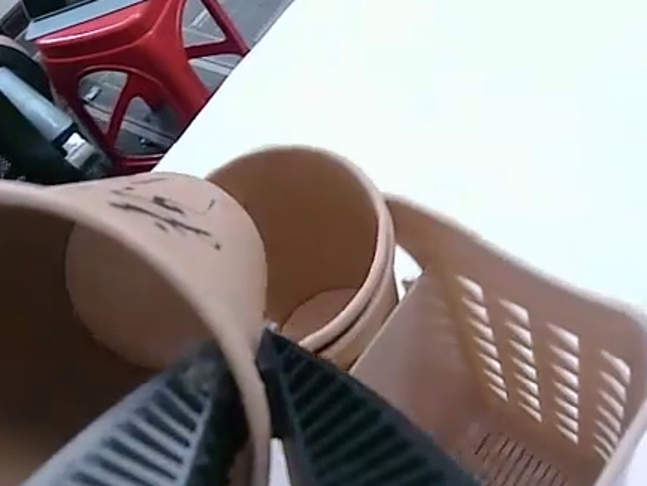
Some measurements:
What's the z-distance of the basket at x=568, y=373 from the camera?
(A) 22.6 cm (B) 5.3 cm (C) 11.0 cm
A
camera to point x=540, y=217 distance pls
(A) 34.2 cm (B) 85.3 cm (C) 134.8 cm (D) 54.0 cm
A
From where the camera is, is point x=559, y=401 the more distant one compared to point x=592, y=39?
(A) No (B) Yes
A
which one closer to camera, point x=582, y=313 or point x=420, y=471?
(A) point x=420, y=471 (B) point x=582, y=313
A
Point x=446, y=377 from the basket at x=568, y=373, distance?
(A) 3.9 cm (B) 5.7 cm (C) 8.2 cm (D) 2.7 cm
B
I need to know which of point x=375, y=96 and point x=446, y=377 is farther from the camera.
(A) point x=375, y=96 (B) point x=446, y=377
A
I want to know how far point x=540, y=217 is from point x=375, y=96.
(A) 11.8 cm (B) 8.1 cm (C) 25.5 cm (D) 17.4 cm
A
